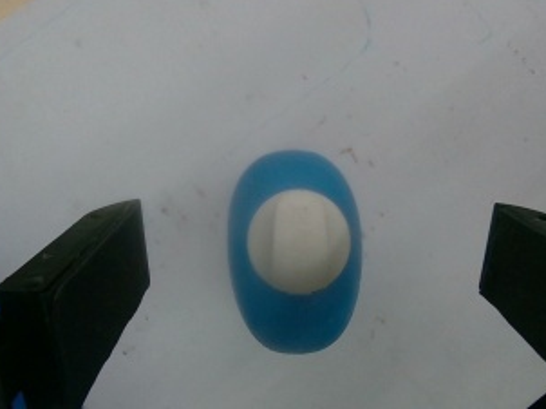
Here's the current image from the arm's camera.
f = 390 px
width across the matt white domed cap (cm): 3.1
the matt white domed cap z distance from camera (cm): 11.6
